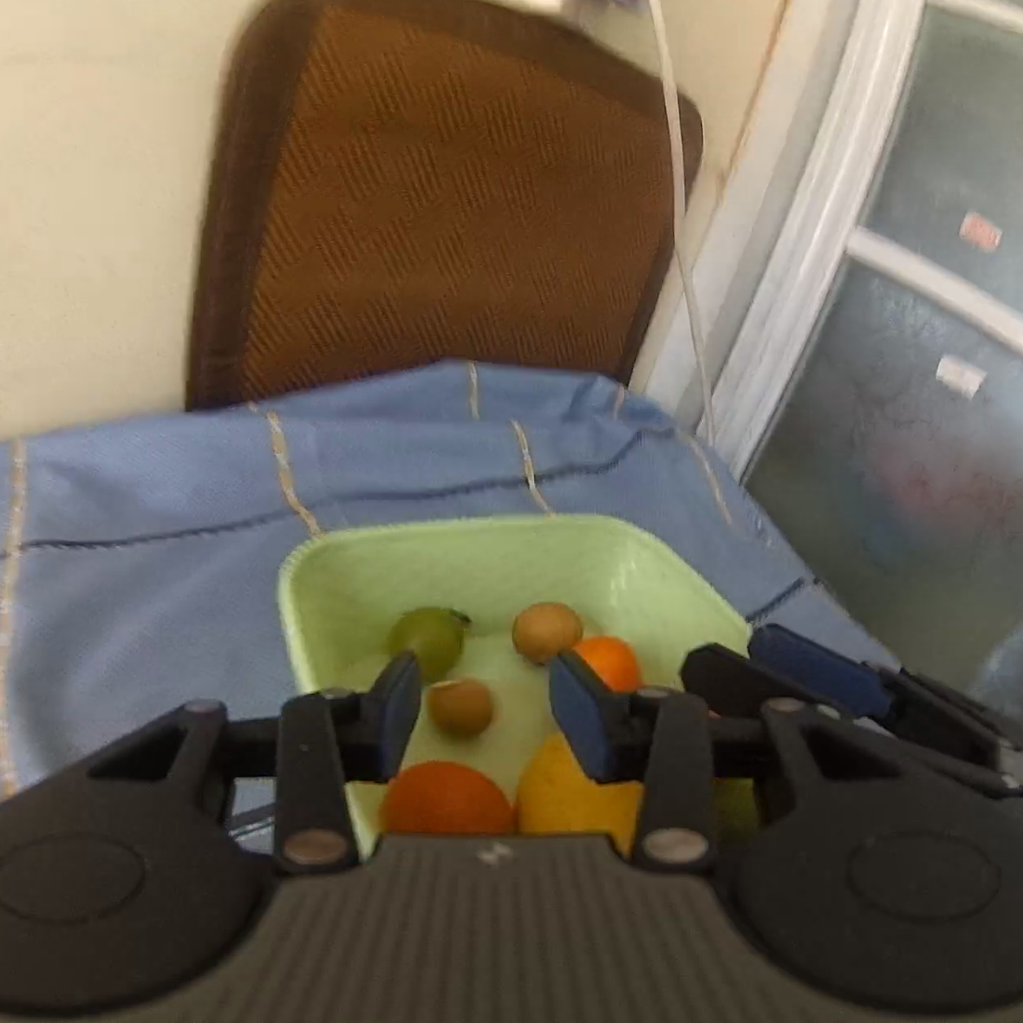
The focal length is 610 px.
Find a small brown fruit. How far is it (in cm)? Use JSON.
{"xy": [544, 631], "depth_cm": 24.4}
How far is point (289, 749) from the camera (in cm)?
8.1
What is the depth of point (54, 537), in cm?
23.9
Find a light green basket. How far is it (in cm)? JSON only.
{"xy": [346, 587], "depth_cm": 22.3}
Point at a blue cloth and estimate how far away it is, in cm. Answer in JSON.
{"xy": [133, 583], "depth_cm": 23.4}
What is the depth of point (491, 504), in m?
0.370
